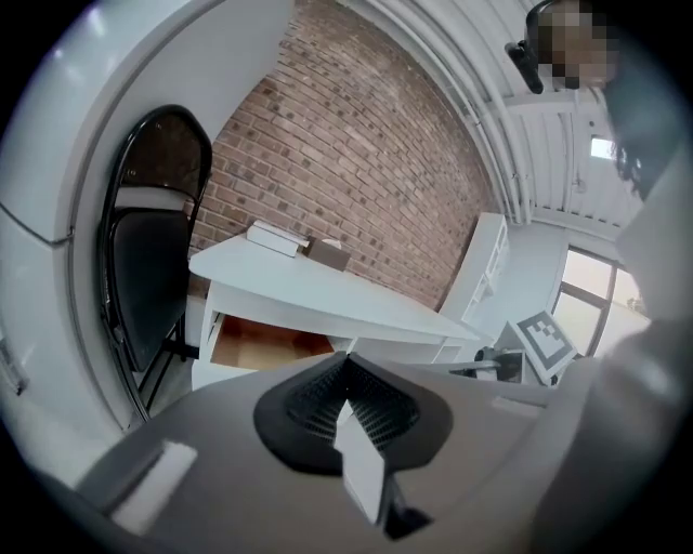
Q1. How far into the scene is the brick wall at (356, 162), counting from the camera?
A1. 791mm

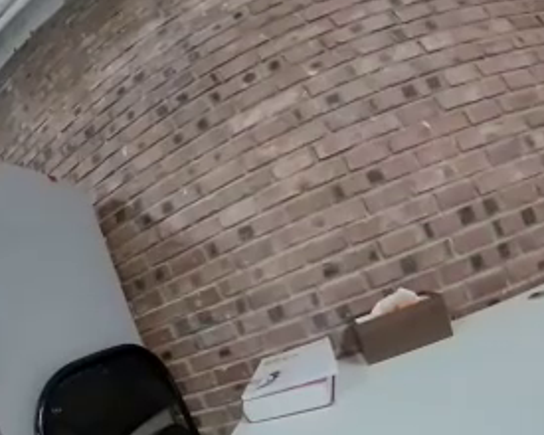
Q2. How far into the scene is the spot at (289, 289), counting from the camera?
A2. 795mm

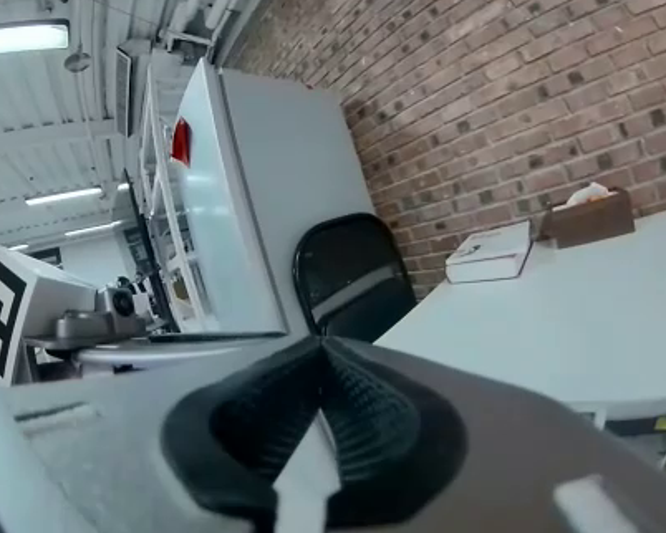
Q3. How far into the scene is the spot at (355, 52), counting from the camera?
A3. 800mm

